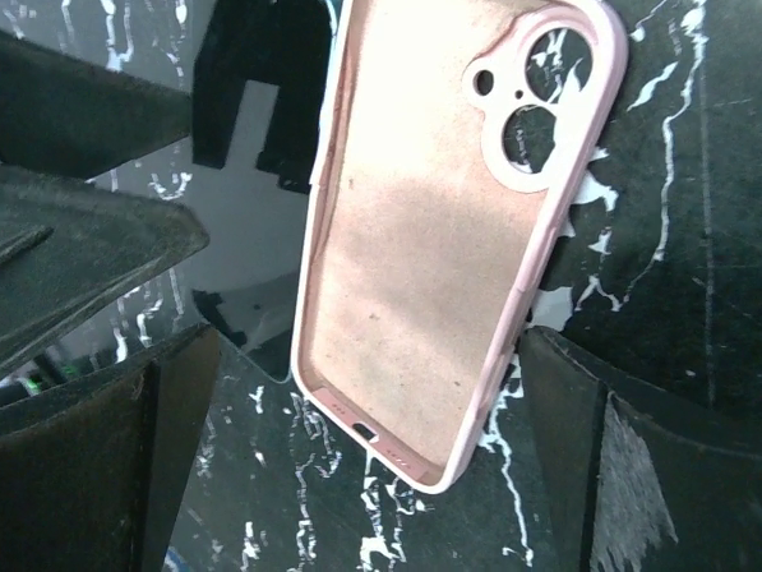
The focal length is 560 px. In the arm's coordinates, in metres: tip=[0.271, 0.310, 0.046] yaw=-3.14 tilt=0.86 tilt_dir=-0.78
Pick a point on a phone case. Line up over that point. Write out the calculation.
Phone case: pixel (433, 221)
Going straight down, the gripper lands at: (424, 308)
Gap right in the image ≈ 0.004 m
Gap up in the image ≈ 0.028 m
Image right, in the arm's axes = (cos(yaw), sin(yaw)) = (cos(-3.14), sin(-3.14)) = (-1.000, -0.002)
Image up, in the arm's axes = (-sin(yaw), cos(yaw)) = (0.002, -1.000)
Move = gap right × image right + gap up × image up = 0.004 × (-1.000, -0.002) + 0.028 × (0.002, -1.000) = (-0.004, -0.028) m
Goal = tip + move = (0.271, 0.310) + (-0.004, -0.028) = (0.267, 0.282) m
Length of the move = √((-0.004)² + (-0.028)²) = 0.028 m
Lined up before the move (within 0.02 m)? 0.028 ≥ 0.02, so no
